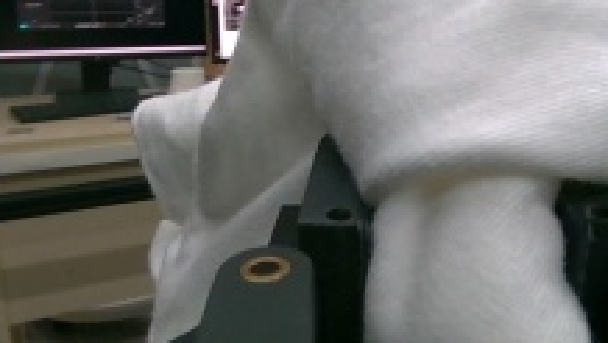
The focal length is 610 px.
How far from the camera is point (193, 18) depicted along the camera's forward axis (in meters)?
1.80

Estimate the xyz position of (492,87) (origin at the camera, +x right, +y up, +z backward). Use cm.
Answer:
(2.6, 1.2, -8.1)

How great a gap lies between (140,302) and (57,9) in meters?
0.90

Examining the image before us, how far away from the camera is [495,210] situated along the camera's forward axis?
78 millimetres

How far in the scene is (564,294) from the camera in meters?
0.07

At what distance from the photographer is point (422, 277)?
79mm

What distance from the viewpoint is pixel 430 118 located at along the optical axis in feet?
0.27

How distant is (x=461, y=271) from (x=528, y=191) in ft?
0.05

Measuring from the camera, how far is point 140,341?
1.93 m

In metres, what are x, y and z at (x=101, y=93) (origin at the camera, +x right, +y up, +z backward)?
(-0.568, 0.225, -1.794)

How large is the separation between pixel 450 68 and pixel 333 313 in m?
0.04

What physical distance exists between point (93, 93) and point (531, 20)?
1832 millimetres

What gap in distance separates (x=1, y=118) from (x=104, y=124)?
253mm

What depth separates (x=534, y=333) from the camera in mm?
72

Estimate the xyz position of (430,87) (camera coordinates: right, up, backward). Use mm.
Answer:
(18, 12, -83)

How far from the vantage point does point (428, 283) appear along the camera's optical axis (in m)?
0.08

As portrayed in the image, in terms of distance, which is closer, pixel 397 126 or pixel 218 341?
pixel 218 341

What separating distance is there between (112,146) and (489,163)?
1.38 metres

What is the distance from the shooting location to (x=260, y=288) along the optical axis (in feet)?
0.23
